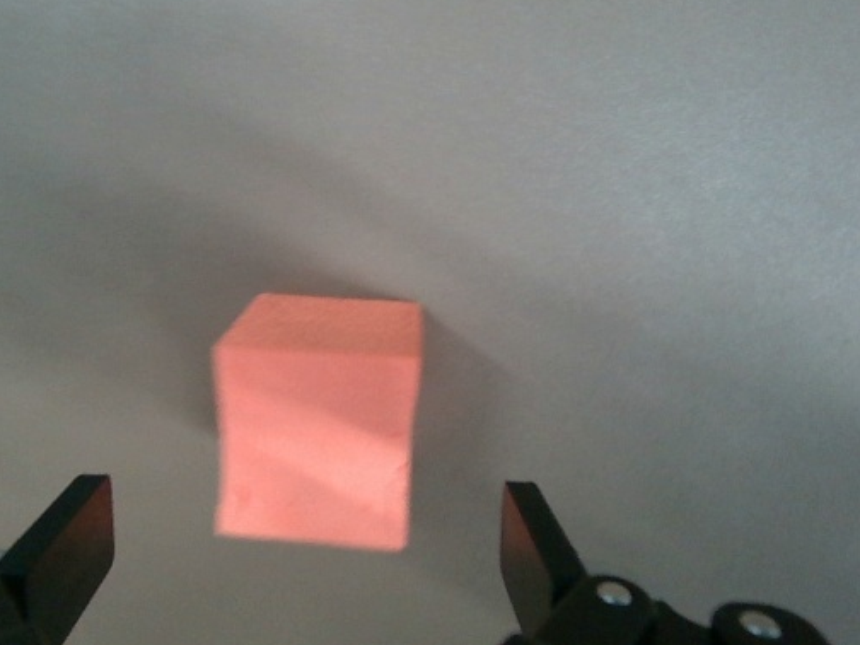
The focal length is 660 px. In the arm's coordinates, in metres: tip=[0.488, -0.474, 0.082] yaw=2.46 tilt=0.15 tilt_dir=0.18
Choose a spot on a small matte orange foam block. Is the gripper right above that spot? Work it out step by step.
Small matte orange foam block: at (316, 372)
Spot straight below the gripper: (325, 458)
Gap right in the picture ≈ -0.001 m
Gap up in the picture ≈ 0.027 m
Picture right, in the arm's axes = (cos(yaw), sin(yaw)) = (cos(2.46), sin(2.46)) = (-0.777, 0.630)
Picture up, in the arm's axes = (-sin(yaw), cos(yaw)) = (-0.630, -0.777)
Move = gap right × picture right + gap up × picture up = -0.001 × (-0.777, 0.630) + 0.027 × (-0.630, -0.777) = (-0.016, -0.022) m
New position = tip + move = (0.488, -0.474) + (-0.016, -0.022) = (0.472, -0.496) m
Distance to move = √((-0.016)² + (-0.022)²) = 0.027 m
Lined up (within 0.02 m)? 0.027 ≥ 0.02, so no
